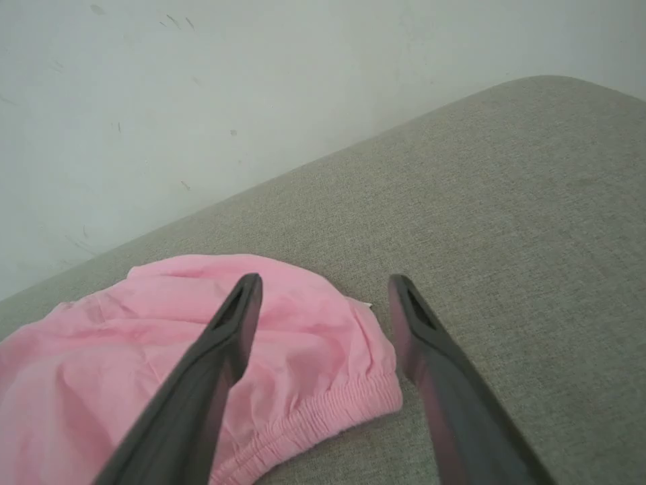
- Tell me if pixel (244, 38) is nearer to the camera than 260 millimetres.
- no
- In this image, which is closer: pixel (576, 34) or pixel (502, 337)?
- pixel (502, 337)
- Taking pixel (151, 368) as the closer one, how much farther is pixel (452, 44)? Give it in mm. A rough figure will do. Don't use digits.
- two hundred ninety millimetres
- Give me the range from the camera to pixel (643, 32). Give it in mm. A rough figure will do. Don't use digits.
- four hundred ninety-six millimetres
- Could you estimate how far pixel (12, 189) is from the camera? Give it in mm. A rough figure will do. Don't use digits.
- five hundred fifty-four millimetres
- Q: distance between pixel (576, 34) and pixel (12, 189)? Give it in mm. A rough figure will do. Don't use digits.
- nine hundred fifty-five millimetres
- distance pixel (244, 38) and pixel (502, 337)
Give it in mm. A rough figure will do. Don't use digits.
- four hundred seventy-six millimetres
- how far away is pixel (151, 368) from pixel (452, 44)
Give it in mm. A rough figure will do. Don't use digits.
- five hundred fifty-two millimetres
